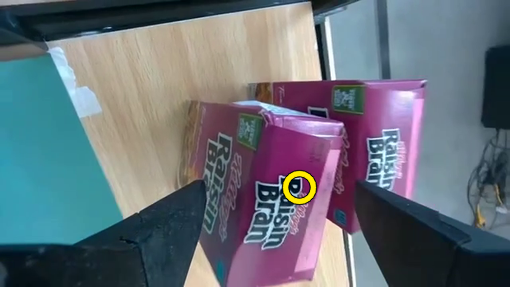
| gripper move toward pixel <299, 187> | 0.006 metres to the right, 0.006 metres up and 0.009 metres back |
